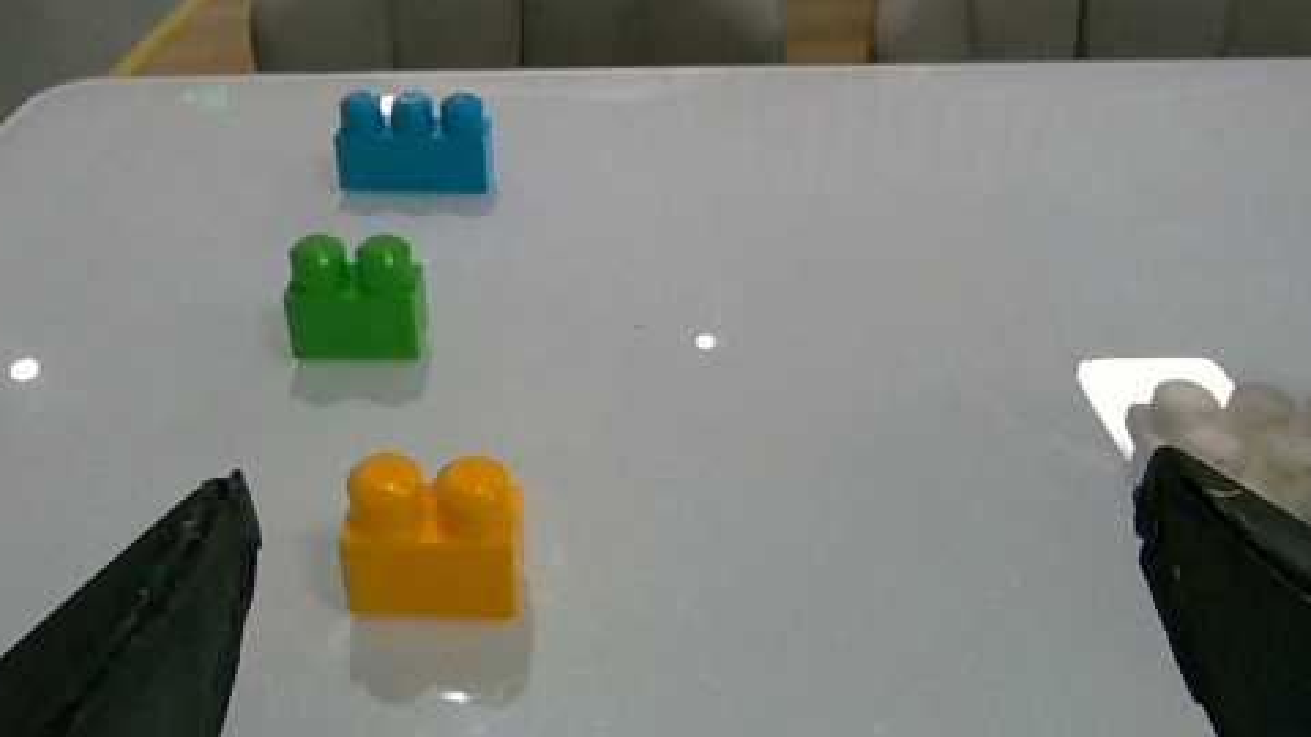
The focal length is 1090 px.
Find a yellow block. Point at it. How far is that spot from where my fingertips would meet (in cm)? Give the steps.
Where the fingertips would meet: at (662, 461), depth ≈ 10.2 cm
Yellow block: at (430, 536), depth ≈ 38.6 cm
Forward = object depth - fingertip depth = 38.6 - 10.2 = 28.4 cm
Right of the fingertips ≈ -5.7 cm
Down from the fingertips ≈ 8.7 cm
Distance = √(forward² + right² + down²) = √(28.4² + (-5.7)² + 8.7²) = 30.2 cm
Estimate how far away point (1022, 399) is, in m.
0.51
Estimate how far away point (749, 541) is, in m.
0.44
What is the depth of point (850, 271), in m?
0.62
